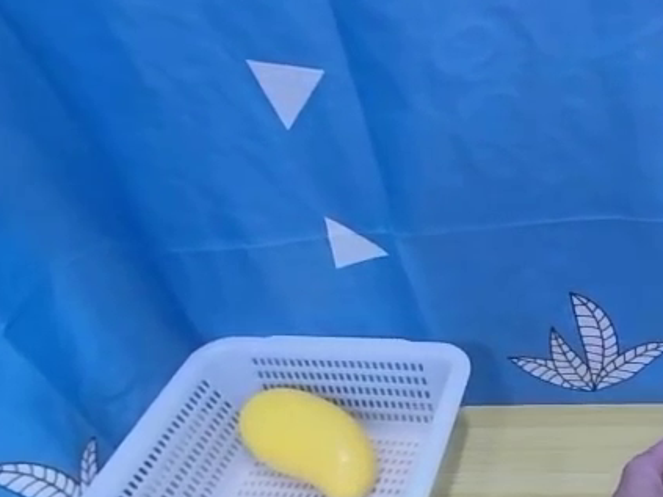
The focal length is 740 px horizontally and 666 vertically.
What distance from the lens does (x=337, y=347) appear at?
0.716 meters

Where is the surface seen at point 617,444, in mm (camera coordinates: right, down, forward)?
(258, 199, 641)

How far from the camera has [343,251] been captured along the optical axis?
0.662 meters

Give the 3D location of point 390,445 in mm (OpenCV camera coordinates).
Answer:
(47, 196, 674)

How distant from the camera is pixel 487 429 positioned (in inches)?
27.27

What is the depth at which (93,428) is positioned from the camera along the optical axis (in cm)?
76.5

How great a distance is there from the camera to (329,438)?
2.234 ft

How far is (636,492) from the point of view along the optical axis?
429mm

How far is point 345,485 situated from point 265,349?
0.542 feet

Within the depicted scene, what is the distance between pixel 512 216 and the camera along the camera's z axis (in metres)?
0.590

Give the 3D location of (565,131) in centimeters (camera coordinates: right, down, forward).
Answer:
(16.2, -9.6, 52.8)

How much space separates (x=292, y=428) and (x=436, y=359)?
0.150m

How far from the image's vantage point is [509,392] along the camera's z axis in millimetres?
693

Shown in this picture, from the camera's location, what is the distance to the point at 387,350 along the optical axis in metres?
0.694
